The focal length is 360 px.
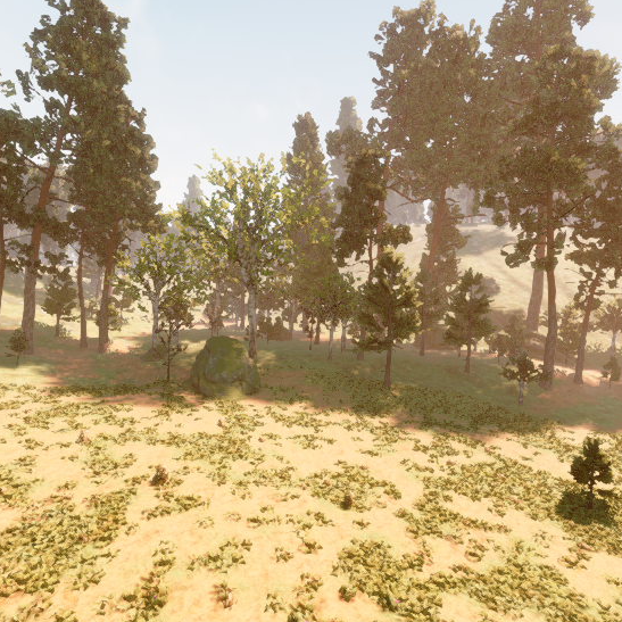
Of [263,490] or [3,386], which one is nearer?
[263,490]

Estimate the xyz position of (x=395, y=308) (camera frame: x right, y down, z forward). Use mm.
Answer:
(8085, -225, 35180)

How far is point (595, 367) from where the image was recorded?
52.5 m

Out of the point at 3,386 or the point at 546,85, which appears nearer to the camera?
the point at 3,386

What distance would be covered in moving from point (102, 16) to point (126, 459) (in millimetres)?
50976

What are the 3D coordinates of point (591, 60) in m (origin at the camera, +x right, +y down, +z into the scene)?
(29.60, -26.39, 38.45)

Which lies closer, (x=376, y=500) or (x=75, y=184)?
(x=376, y=500)

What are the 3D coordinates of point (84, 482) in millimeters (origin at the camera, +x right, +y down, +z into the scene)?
(-10384, 7873, 16646)

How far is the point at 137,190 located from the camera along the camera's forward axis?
4157 centimetres

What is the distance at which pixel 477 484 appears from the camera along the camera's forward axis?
66.2 ft

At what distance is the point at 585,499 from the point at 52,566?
78.5 ft

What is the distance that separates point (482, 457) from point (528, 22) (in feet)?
202

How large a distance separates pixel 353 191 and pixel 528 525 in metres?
32.5

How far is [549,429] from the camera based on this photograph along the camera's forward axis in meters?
30.3

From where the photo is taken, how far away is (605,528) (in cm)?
1707

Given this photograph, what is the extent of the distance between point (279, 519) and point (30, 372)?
31.9 meters

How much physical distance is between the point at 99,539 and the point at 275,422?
15525mm

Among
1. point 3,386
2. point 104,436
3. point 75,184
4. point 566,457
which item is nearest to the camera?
point 104,436

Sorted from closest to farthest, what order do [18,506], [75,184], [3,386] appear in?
[18,506]
[3,386]
[75,184]

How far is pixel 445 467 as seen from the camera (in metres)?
22.2

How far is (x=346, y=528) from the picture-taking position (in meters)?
15.7

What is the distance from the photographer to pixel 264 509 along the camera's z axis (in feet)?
53.7

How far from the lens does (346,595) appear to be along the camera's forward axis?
11694mm
